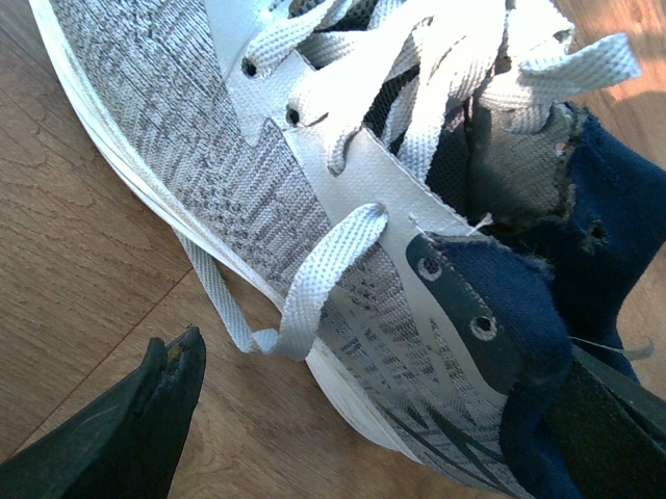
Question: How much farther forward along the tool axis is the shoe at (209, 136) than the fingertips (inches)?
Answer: Something like 0.9 inches.

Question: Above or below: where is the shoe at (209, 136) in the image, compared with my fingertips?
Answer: The shoe at (209, 136) appears above the fingertips in the image.

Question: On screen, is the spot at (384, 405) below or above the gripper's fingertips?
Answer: In the picture, the spot at (384, 405) is below the gripper's fingertips.

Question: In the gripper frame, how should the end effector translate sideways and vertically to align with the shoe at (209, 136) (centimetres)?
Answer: Shift 3.8 centimetres left and 4.4 centimetres up.

